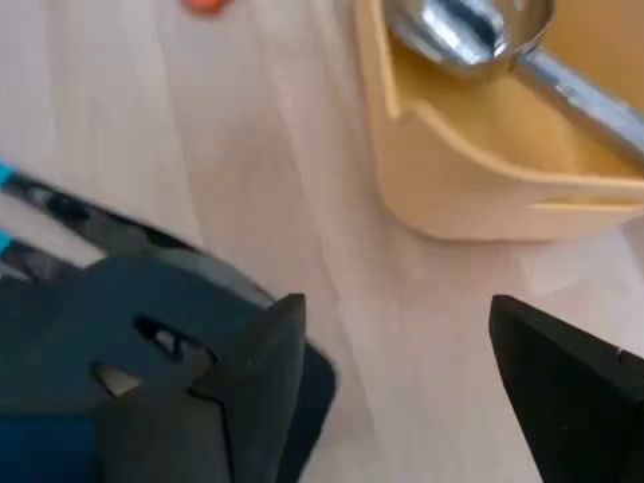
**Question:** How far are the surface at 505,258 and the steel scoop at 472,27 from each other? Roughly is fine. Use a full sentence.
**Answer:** The Euclidean distance from the surface at 505,258 to the steel scoop at 472,27 measures 11 centimeters.

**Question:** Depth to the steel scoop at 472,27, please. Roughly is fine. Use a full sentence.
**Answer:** Along the camera's viewing axis, the steel scoop at 472,27 is 20 centimeters out.

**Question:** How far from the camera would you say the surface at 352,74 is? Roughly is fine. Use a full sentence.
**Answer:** As far as I can tell, the surface at 352,74 is 23 centimeters from the camera.

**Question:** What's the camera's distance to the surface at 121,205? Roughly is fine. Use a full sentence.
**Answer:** The camera sees the surface at 121,205 at a depth of 18 centimeters.

